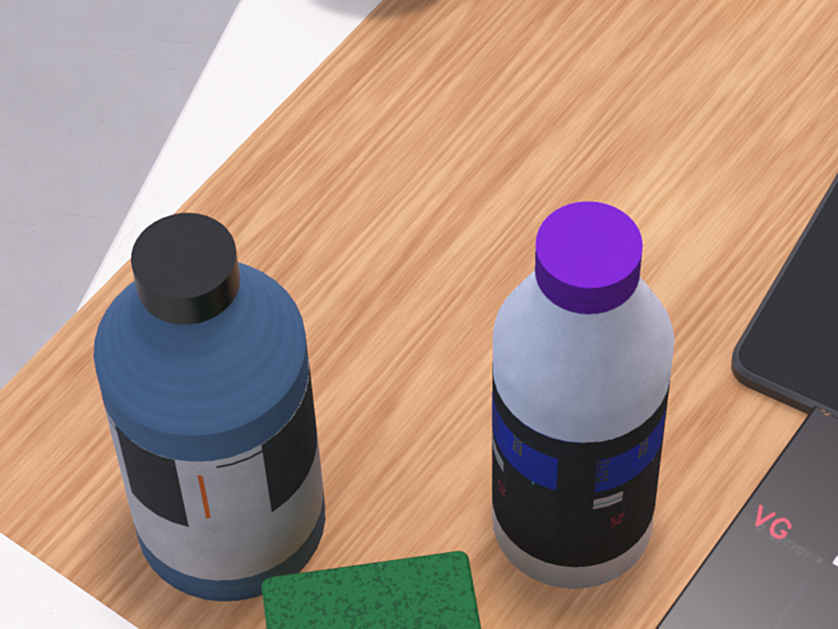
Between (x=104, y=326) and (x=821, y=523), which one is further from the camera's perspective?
(x=104, y=326)

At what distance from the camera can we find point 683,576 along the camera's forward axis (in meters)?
0.775

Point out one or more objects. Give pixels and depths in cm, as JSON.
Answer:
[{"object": "bottle", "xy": [579, 402], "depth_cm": 68.2}]

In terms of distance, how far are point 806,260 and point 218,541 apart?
23.9cm

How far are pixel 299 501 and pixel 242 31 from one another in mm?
239

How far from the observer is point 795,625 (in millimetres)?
566

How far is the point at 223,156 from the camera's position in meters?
0.879

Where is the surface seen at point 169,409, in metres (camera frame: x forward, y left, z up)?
(0.685, 0.072, -0.028)

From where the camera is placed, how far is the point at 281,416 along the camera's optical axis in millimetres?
701

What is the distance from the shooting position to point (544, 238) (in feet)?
2.172

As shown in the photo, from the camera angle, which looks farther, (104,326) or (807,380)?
(807,380)

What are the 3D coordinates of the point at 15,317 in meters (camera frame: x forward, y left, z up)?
(1.976, 0.338, -0.003)

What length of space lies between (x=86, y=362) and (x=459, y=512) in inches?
5.68

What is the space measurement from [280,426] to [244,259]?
158mm

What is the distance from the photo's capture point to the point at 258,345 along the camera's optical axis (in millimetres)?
686

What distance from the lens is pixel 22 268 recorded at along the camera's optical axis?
200.4 centimetres

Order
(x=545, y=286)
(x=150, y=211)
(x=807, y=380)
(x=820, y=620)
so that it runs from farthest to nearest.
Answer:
(x=150, y=211) → (x=807, y=380) → (x=545, y=286) → (x=820, y=620)

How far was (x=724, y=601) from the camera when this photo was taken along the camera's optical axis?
570 millimetres
